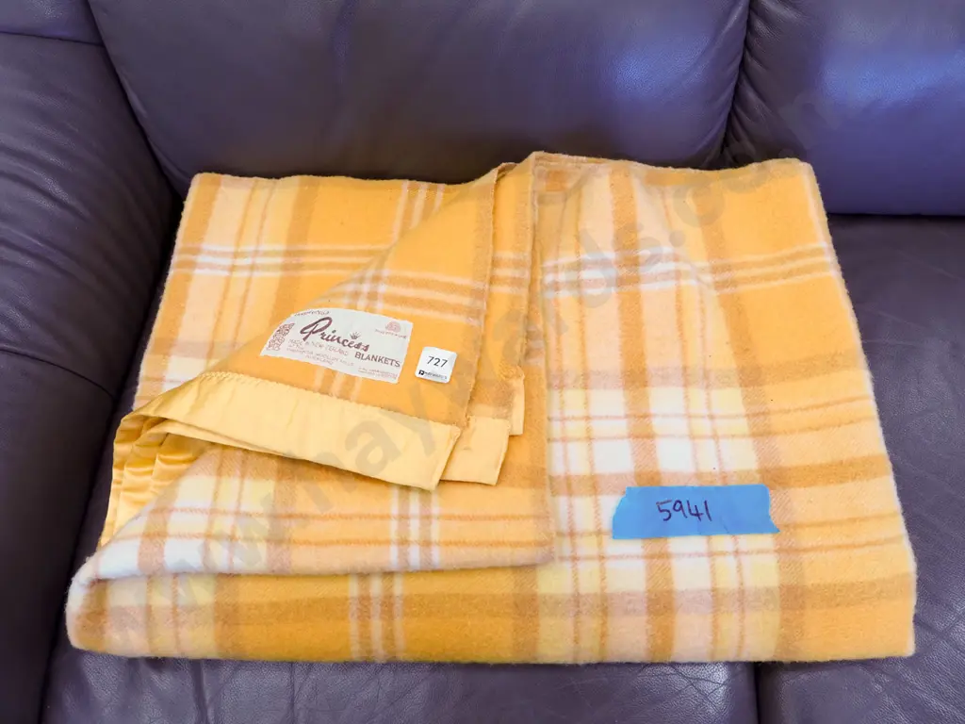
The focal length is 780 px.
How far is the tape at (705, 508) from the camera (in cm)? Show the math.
Edge pixels: (613, 514), (770, 510)
Actual size: about 14.2 cm
Size in the image = sqrt((770 - 613)^2 + (514 - 510)^2) = 157 px
Distance = focal length * actual size / size in the image = 780 * 14.2 / 157 = 70.5 cm
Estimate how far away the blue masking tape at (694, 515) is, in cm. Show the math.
Edge pixels: (613, 514), (770, 510)
Actual size: about 14.2 cm
Size in the image = sqrt((770 - 613)^2 + (514 - 510)^2) = 157 px
Distance = focal length * actual size / size in the image = 780 * 14.2 / 157 = 70.5 cm
